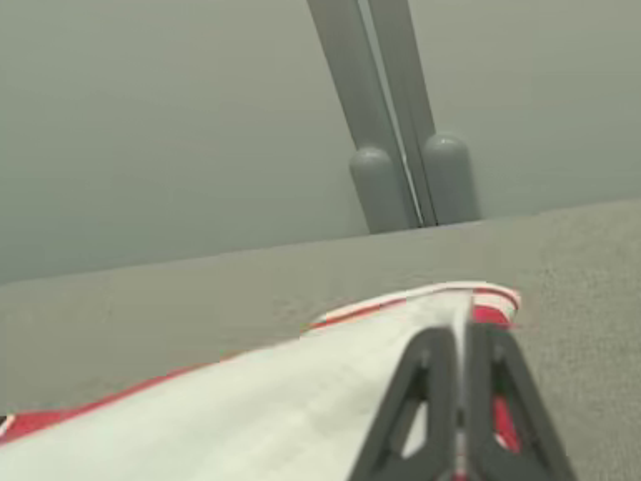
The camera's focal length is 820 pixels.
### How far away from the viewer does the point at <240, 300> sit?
41.0 centimetres

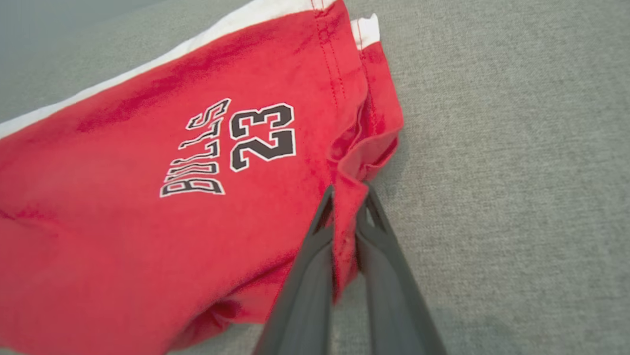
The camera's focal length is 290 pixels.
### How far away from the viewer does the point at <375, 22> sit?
16.0 centimetres

